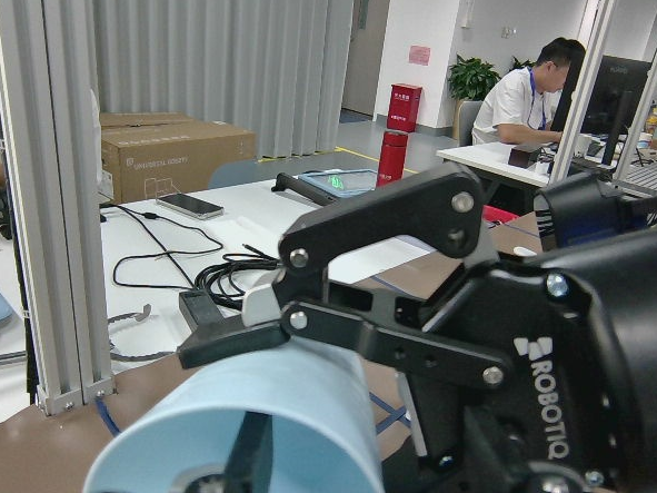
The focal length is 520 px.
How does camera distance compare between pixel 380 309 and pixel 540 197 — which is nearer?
pixel 380 309

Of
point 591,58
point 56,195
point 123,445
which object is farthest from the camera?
point 591,58

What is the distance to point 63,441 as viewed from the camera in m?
0.48

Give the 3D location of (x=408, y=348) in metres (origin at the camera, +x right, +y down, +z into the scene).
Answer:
(0.023, 0.029, 0.148)

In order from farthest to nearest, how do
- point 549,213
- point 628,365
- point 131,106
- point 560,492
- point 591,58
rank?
point 131,106 > point 591,58 > point 549,213 > point 628,365 > point 560,492

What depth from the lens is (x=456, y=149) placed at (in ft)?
7.32

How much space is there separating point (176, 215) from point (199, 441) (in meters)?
1.11

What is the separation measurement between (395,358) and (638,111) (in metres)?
1.89

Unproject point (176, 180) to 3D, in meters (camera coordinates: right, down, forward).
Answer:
(-0.873, -0.376, 2.969)

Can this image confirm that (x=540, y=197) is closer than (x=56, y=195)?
Yes

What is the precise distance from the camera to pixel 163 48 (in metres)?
3.49

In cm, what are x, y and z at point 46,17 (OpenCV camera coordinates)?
(-20.7, -16.8, 37.9)

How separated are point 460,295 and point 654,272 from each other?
5.0 centimetres

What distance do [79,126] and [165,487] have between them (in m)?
0.35

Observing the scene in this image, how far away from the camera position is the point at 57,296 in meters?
0.46

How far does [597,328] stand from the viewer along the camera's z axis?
134 mm

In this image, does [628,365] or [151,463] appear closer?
[628,365]

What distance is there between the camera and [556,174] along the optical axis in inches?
50.41

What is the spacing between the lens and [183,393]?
0.14 m

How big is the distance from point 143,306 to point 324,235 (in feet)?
2.42

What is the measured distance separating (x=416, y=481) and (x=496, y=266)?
7.5 centimetres

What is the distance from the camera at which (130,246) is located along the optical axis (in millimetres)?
1045

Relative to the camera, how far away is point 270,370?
14.5 cm
